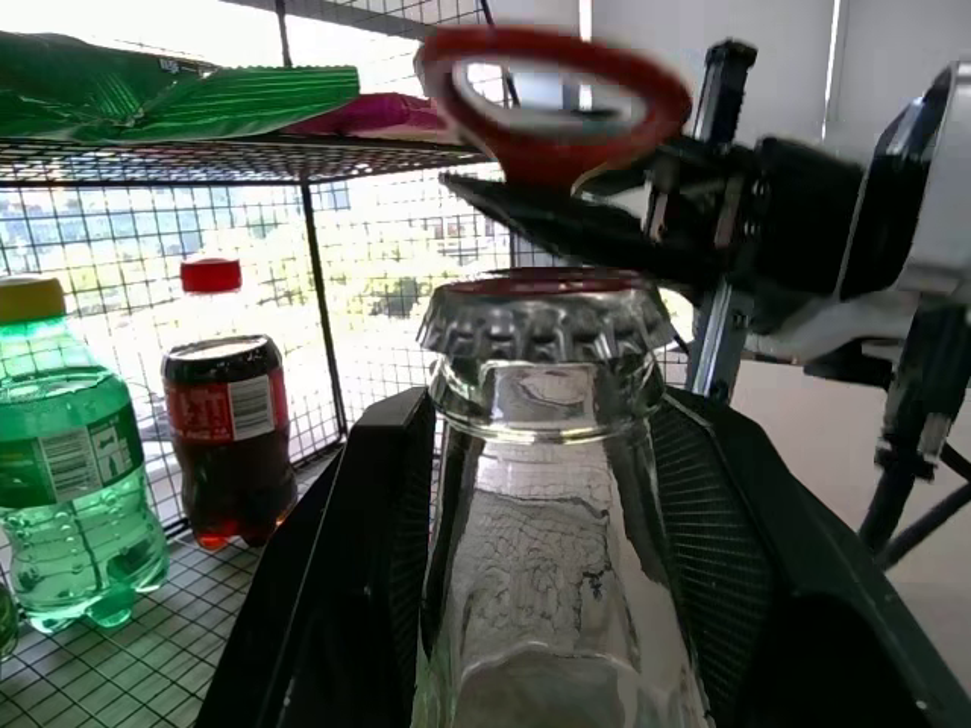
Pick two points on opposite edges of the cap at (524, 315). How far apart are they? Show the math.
Physical span ≈ 3.0 cm
Edges: (427, 315), (663, 315)
Apparent span = 663 - 427 = 236 px
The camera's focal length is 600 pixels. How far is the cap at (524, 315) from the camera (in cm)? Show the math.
Distance = focal length * physical span / apparent span = 600 * 3.0 / 236 = 7.6 cm
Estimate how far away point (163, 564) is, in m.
0.305
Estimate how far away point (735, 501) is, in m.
0.068
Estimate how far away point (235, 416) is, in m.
0.316
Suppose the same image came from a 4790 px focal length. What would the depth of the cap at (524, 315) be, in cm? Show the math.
Distance = focal length * physical span / apparent span = 4790 * 3.0 / 236 = 60.9 cm
